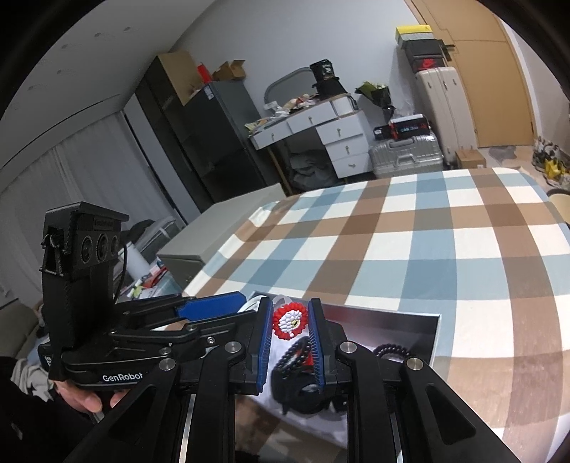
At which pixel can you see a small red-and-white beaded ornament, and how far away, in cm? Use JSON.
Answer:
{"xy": [289, 320], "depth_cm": 11.5}

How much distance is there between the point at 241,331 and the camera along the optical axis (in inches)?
3.65

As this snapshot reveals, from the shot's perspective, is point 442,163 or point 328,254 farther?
point 442,163

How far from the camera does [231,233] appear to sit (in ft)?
1.742

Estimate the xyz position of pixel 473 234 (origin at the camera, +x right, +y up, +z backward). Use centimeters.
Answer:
(24.1, 1.7, -21.6)

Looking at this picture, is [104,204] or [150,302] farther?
[104,204]

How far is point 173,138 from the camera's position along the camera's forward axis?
2.161 meters

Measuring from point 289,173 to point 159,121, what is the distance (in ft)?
6.088

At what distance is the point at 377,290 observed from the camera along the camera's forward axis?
0.235 meters

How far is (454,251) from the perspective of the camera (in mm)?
216

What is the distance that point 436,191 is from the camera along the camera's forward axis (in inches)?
13.21

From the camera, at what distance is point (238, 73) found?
1691 millimetres

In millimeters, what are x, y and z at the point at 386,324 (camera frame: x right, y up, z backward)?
(71, -57, -146)

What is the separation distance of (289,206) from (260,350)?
534 mm

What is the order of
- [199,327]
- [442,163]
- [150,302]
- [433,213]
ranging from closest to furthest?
[199,327]
[150,302]
[433,213]
[442,163]

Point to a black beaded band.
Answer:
[295, 352]

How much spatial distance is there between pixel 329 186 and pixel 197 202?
1.857 meters

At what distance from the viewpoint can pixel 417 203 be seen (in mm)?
333

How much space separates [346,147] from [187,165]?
1921 millimetres
